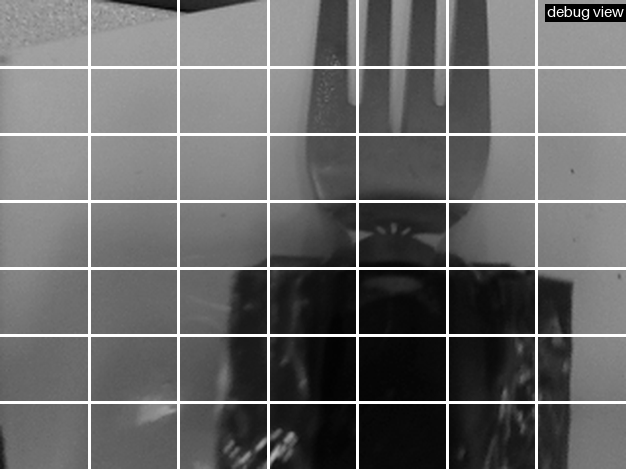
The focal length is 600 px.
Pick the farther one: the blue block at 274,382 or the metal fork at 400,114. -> the metal fork
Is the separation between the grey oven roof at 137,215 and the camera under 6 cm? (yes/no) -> no
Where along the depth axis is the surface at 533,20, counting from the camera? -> 15.0 cm
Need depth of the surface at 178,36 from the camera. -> 15.5 cm
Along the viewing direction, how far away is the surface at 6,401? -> 13.4 cm
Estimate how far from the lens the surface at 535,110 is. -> 14.3 cm
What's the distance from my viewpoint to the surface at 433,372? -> 8.4 cm
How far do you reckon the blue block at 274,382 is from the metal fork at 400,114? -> 8.2 cm
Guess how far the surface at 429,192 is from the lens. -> 13.3 cm
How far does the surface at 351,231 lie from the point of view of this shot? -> 12.8 cm
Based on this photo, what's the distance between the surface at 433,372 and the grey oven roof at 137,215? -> 8.6 cm
